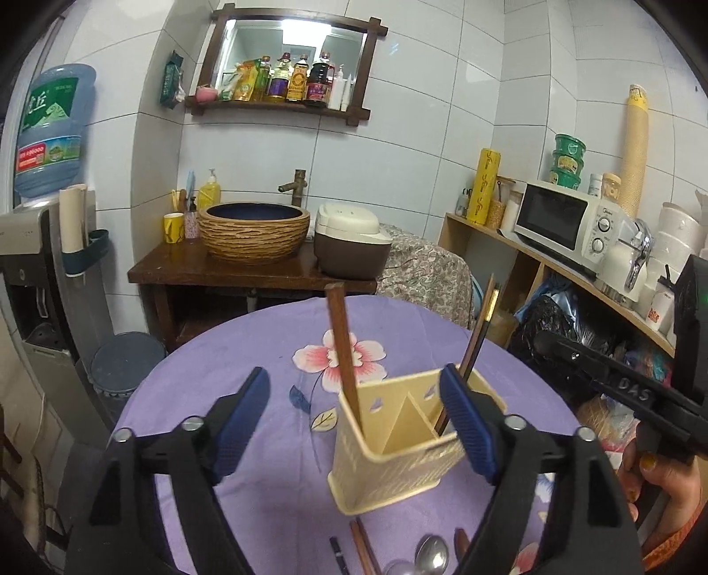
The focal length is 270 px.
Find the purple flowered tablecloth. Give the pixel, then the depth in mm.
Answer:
(248, 353), 430 mm

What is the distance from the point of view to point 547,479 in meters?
0.263

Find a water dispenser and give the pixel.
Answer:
(48, 132)

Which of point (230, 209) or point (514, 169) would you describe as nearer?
point (230, 209)

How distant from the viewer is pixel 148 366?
62.9cm

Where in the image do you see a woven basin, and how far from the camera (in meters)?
(253, 236), 0.709 meters

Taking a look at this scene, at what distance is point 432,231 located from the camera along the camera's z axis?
132.6 cm

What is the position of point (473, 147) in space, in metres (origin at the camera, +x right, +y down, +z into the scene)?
(0.613, -0.775, 1.151)

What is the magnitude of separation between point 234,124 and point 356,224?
0.732m

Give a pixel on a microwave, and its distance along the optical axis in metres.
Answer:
(561, 221), 0.736 metres

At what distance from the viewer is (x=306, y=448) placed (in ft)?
0.978

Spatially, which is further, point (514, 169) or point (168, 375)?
point (514, 169)

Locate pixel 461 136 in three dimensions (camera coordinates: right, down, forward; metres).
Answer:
(0.534, -0.805, 1.111)

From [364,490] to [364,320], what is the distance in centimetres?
40.3

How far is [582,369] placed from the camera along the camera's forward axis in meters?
0.125

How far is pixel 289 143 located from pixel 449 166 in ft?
2.530

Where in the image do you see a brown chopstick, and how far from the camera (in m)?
(343, 353), 0.191 m

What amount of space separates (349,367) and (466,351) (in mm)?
130

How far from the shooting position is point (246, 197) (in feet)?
3.394

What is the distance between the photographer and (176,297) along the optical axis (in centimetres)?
78.9

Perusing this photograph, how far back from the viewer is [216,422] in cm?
7.3

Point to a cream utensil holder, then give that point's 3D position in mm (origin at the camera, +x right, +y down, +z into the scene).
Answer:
(389,464), at (24, 118, 165)

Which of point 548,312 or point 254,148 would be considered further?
point 254,148
